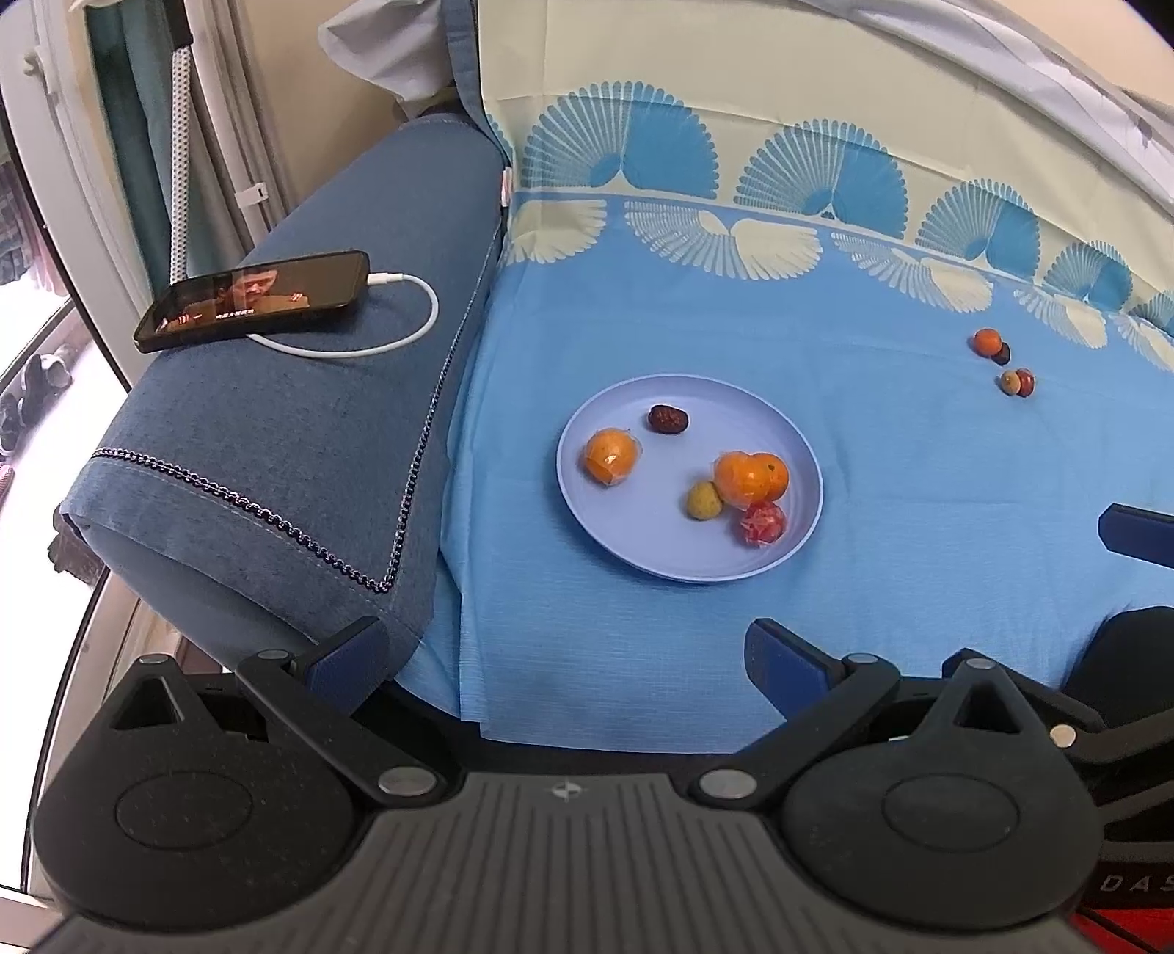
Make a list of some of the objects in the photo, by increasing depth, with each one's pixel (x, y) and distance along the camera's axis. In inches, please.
black smartphone: [296, 294]; 11.6 in
red wrapped candy: [763, 523]; 14.0 in
orange fruit: [742, 479]; 14.0 in
yellow-green round fruit: [704, 501]; 14.8 in
orange fruit: [778, 471]; 15.0 in
purple plate: [642, 520]; 15.2 in
orange fruit: [611, 454]; 15.4 in
brown dried date: [663, 419]; 17.0 in
orange fruit: [987, 343]; 19.8 in

